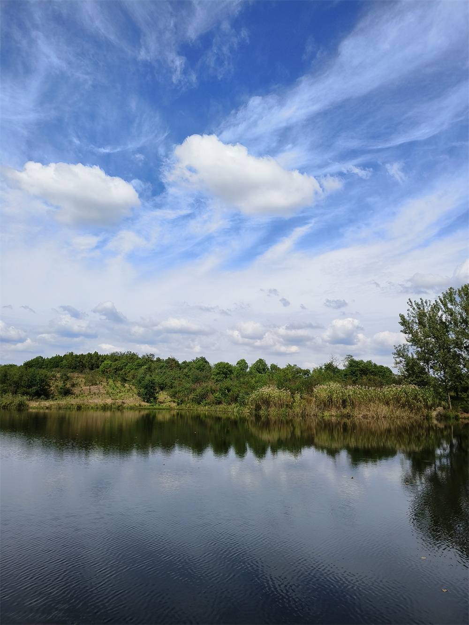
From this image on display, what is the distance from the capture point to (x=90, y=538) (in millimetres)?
9422

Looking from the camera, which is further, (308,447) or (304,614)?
(308,447)

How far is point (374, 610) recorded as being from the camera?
6.76 m

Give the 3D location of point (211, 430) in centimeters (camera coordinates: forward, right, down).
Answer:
(3105, -185, 939)

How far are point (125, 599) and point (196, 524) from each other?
3.65 metres

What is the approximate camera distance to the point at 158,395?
186ft

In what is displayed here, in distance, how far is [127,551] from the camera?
8.73 meters

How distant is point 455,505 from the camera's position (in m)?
12.4

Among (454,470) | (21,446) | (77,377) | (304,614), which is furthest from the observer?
(77,377)

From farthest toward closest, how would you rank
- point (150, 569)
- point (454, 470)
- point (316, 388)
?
point (316, 388) > point (454, 470) > point (150, 569)

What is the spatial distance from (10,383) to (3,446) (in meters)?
35.3

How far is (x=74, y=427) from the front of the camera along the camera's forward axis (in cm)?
3102

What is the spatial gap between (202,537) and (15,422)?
1196 inches

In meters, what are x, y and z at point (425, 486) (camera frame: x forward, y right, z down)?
(14.70, 7.19, 6.57)

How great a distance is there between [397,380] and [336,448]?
819 inches

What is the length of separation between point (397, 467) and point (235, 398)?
31753mm

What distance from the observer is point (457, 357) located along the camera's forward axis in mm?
36469

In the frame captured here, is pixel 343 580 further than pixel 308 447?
No

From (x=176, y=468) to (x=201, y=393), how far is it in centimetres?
3359

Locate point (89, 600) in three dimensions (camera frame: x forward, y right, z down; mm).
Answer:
(6797, -2526, 5019)

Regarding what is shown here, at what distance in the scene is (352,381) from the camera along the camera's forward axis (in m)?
50.2

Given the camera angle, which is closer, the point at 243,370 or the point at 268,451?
the point at 268,451

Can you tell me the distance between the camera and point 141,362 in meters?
79.4
